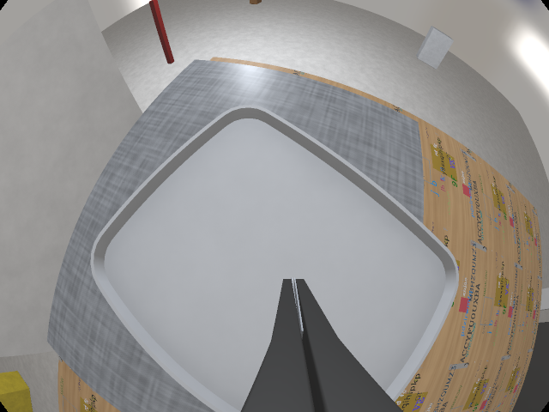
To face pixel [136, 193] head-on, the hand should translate one hundred thirty-three millimetres left and thirty-nine millimetres up.
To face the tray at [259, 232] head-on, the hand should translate twenty-two millimetres left and five millimetres up.
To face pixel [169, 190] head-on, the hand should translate one hundred nine millimetres left and thirty-eight millimetres up.
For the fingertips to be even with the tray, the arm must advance seventy millimetres.
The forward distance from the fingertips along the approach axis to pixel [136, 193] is sixty-seven millimetres.
